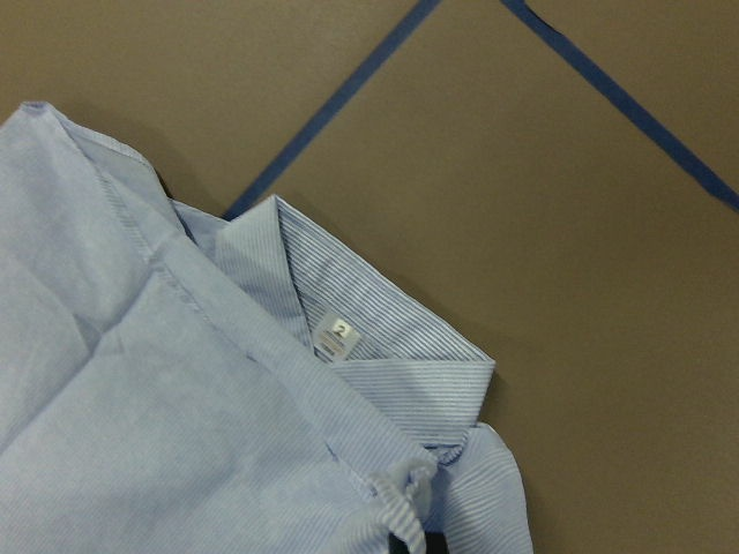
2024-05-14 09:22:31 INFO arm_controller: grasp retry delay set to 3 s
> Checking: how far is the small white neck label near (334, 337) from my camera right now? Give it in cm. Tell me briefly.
Somewhere near 32cm.
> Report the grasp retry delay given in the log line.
3 s
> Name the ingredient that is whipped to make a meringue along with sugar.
Egg whites
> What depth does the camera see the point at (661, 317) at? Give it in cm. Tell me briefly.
Approximately 30cm.
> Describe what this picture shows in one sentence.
A light blue, finely striped collared shirt lies on a brown surface marked with strips of blue tape.
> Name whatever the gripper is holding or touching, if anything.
Apparently a bunched fold of fabric
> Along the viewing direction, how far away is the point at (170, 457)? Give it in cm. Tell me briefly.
Around 33cm.
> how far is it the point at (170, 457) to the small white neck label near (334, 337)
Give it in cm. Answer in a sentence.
It comes to 13cm.
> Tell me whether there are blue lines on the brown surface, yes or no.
Yes, there are blue lines on the brown surface.
